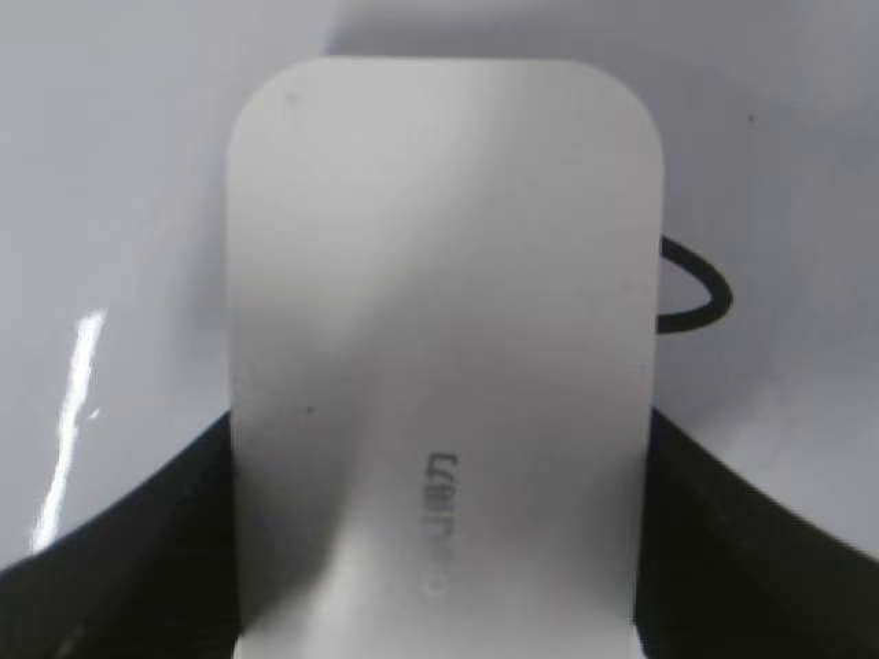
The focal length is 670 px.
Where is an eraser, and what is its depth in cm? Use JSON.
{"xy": [440, 345], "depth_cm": 9.1}
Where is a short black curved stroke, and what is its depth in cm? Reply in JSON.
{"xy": [721, 294], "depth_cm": 13.6}
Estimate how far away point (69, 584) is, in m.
0.068
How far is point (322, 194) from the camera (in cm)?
8.9
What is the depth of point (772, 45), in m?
0.126
